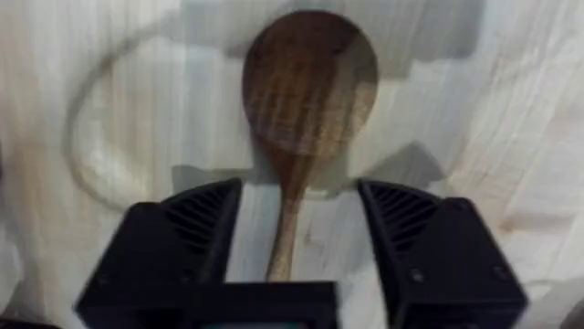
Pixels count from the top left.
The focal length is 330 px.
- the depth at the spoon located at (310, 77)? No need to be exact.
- 17 cm
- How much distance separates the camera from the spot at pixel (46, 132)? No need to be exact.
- 20 cm
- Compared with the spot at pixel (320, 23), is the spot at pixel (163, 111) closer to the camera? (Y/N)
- N
